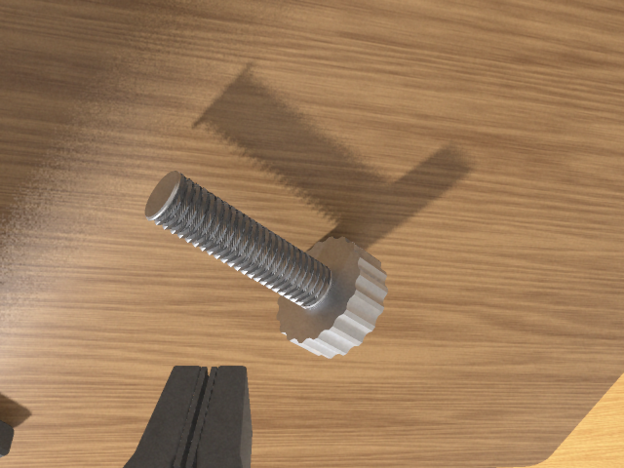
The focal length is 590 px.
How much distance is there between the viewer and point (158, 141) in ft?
0.712

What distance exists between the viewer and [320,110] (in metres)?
0.217

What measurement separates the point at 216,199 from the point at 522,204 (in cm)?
13.6

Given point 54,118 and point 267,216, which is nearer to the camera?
point 54,118

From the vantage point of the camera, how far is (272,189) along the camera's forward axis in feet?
0.780

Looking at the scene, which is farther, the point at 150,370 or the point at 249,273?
the point at 150,370

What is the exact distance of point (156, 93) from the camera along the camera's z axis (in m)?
0.205

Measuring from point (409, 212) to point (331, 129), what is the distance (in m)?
0.056

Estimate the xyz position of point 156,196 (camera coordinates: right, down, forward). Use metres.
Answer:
(-0.053, -0.013, 0.205)

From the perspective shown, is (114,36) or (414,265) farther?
(414,265)

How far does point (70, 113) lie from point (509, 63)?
15.6 cm

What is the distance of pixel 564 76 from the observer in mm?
221

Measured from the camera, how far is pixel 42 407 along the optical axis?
0.308 m

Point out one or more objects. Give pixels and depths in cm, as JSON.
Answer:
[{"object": "bolt", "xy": [317, 289], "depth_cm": 23.3}]

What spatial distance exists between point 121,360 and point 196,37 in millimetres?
169

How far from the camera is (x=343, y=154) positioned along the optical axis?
23.1cm

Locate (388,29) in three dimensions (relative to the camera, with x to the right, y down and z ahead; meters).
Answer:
(0.026, -0.069, 0.200)

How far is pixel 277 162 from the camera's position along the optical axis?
0.753 ft
